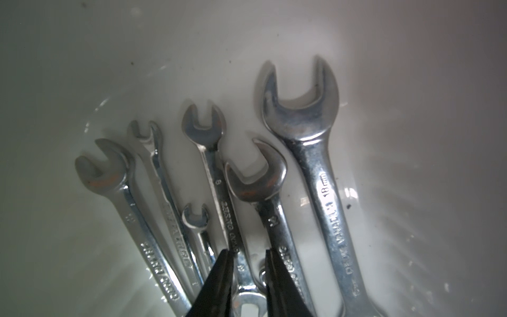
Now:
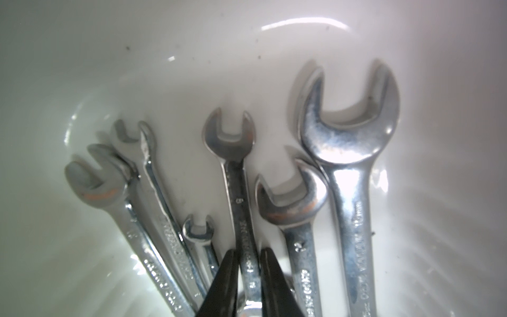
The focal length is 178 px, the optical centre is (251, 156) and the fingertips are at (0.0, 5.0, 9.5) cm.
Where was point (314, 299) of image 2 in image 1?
[298, 277]
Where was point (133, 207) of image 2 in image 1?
[131, 192]
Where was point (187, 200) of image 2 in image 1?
[181, 187]
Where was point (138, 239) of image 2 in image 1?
[136, 223]
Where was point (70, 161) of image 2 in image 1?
[79, 155]
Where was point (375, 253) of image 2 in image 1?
[351, 224]
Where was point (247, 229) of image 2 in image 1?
[228, 209]
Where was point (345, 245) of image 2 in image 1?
[321, 218]
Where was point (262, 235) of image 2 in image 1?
[243, 217]
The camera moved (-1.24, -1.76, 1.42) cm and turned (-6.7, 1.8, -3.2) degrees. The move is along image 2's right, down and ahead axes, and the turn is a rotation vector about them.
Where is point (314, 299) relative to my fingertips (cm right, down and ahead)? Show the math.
Match in image 1: (298, 277)
Lens distortion: small
Without the rotation = (298, 277) rotated by (6.7, -1.8, 3.2) degrees = (283, 250)
Shift in y = 250 − 299 = -49 px
Pixels from centre = 250 − 156 = 94 px
Depth = (focal length × move down − pixels from centre × move ahead) / shift = (178 × (-1.76) − 94 × 1.42) / (-49) = (-313.28 − 133.48) / (-49) = -446.76 / (-49) = 9.1 cm
Right of the camera ≈ 3.2 cm
Down from the camera ≈ 6.9 cm
From the fingertips = (right, down, depth) − fingertips = (3.2, 6.9, 9.1) − (0.0, 5.0, 9.5) = (3.2, 1.9, -0.4) cm
Between the fingers? maybe
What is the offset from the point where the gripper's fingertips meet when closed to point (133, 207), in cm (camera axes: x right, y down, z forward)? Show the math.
Match in image 1: (131, 192)
Lens distortion: small
Without the rotation = (131, 192) rotated by (6.7, -1.8, 3.2) degrees = (123, 164)
Shift in y = 164 − 207 = -43 px
Pixels from centre = 164 − 156 = 8 px
Depth = (focal length × move down − pixels from centre × move ahead) / shift = (178 × (-1.76) − 8 × 1.42) / (-43) = (-313.28 − 11.36) / (-43) = -324.64 / (-43) = 7.5 cm
Right of the camera ≈ -5.0 cm
Down from the camera ≈ 2.0 cm
From the fingertips = (right, down, depth) − fingertips = (-5.0, 2.0, 7.5) − (0.0, 5.0, 9.5) = (-5.0, -3.0, -2.0) cm
Between the fingers? no
